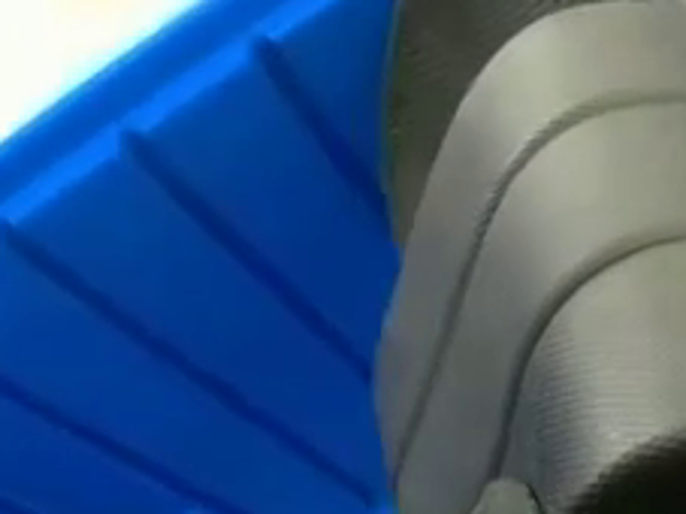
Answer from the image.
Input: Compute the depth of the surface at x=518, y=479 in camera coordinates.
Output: The depth is 10.8 cm.
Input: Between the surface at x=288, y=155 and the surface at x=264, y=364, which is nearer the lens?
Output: The surface at x=288, y=155, I think.
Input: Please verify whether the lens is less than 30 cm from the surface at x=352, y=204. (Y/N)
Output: Y.
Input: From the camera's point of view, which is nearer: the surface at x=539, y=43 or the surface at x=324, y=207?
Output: I'd say the surface at x=539, y=43.
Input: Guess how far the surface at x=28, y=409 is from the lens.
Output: Approximately 25.3 cm.
